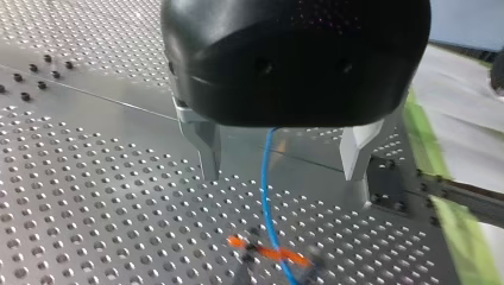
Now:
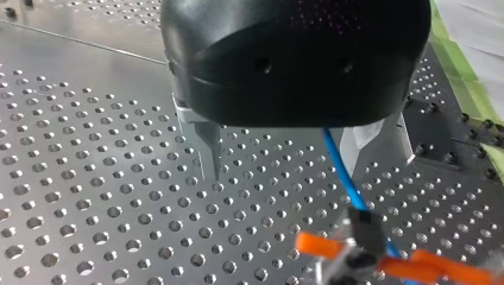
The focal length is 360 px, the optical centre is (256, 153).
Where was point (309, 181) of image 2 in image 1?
[282, 218]
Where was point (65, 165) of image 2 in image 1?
[96, 198]
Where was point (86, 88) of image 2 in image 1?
[112, 138]
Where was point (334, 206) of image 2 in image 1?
[299, 239]
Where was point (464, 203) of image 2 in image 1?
[408, 244]
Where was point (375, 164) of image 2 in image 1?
[336, 207]
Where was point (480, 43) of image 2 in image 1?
[445, 107]
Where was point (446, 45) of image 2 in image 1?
[413, 109]
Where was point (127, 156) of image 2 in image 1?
[142, 192]
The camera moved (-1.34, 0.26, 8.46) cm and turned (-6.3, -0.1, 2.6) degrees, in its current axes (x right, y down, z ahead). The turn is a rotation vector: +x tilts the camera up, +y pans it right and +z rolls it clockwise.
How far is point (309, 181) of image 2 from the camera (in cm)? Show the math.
Match in image 1: (282, 218)
Lens distortion: small
With the camera's turn undone = (282, 218) rotated by (6.3, 0.1, -2.6) degrees = (284, 177)
Shift in x = 284 - 309 = -25 px
Pixels from centre = 284 - 256 = 28 px
Depth = (focal length * move right - pixels from centre * move ahead) / shift = (360 * (-1.34) - 28 * 8.46) / (-25) = (-482.4 - 236.88) / (-25) = -719.28 / (-25) = 28.8 cm
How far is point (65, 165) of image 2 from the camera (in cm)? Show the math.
Match in image 1: (96, 198)
Lens distortion: small
With the camera's turn undone = (96, 198) rotated by (6.3, 0.1, -2.6) degrees = (99, 165)
Shift in x = 99 - 65 = 34 px
Pixels from centre = 99 - 256 = -157 px
Depth = (focal length * move right - pixels from centre * move ahead) / shift = (360 * (-1.34) - (-157) * 8.46) / 34 = (-482.4 - (-1328.22)) / 34 = 845.82 / 34 = 24.9 cm
